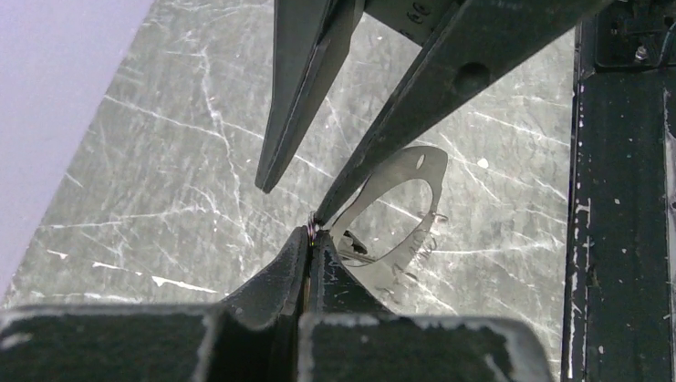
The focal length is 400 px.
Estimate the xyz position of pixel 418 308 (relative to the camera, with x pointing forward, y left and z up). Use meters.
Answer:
(0.346, -0.070, -0.103)

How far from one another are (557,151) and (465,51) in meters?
0.315

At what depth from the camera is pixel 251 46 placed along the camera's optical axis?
57.7 centimetres

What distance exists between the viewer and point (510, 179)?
36.2 centimetres

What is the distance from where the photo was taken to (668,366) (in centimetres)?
26.9

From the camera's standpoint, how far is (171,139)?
0.560 meters

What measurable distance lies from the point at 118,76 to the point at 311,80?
0.703 metres

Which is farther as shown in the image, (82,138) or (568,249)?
(82,138)

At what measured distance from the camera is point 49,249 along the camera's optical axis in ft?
1.847

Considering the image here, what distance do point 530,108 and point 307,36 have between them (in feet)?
1.121

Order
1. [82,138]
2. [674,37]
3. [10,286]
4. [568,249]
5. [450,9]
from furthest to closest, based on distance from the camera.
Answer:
1. [82,138]
2. [10,286]
3. [674,37]
4. [568,249]
5. [450,9]

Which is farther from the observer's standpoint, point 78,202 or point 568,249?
point 78,202

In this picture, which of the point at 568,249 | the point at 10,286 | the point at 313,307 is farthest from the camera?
the point at 10,286

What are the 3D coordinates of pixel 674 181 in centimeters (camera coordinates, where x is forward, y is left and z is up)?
(30.9, -26.3, 0.7)

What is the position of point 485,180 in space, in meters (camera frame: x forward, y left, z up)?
(0.370, -0.138, 0.009)

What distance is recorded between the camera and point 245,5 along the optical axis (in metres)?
0.624

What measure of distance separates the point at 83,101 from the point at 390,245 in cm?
58.4

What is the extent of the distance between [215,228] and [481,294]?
300mm

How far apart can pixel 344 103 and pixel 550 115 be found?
0.218 meters

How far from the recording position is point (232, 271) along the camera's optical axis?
432 millimetres

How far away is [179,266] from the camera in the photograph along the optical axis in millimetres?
461

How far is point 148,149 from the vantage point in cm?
57.1
